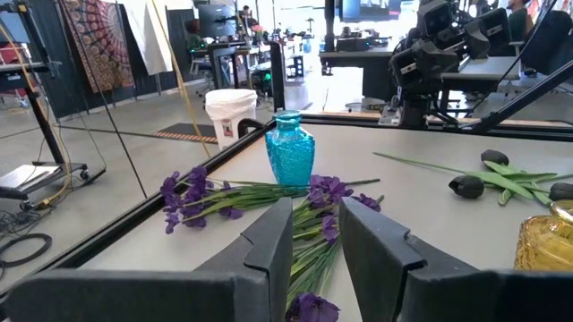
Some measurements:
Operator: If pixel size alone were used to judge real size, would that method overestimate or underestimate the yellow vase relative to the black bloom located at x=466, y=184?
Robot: overestimate
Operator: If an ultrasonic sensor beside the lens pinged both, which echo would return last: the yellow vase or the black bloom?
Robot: the black bloom
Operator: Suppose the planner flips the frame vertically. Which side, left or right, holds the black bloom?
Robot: right
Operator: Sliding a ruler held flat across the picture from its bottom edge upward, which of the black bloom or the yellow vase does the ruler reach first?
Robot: the yellow vase
